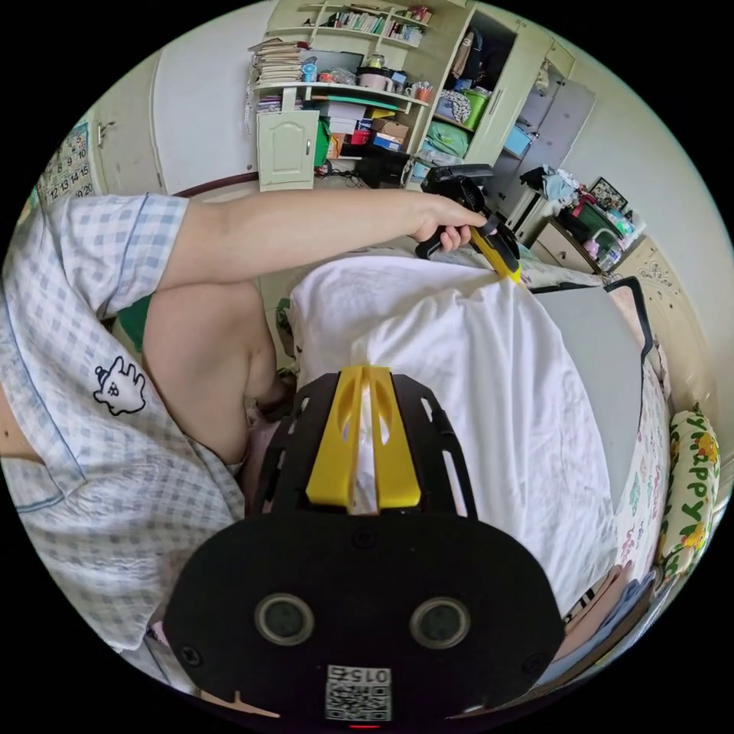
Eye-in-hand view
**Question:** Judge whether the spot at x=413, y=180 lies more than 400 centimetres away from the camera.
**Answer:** no

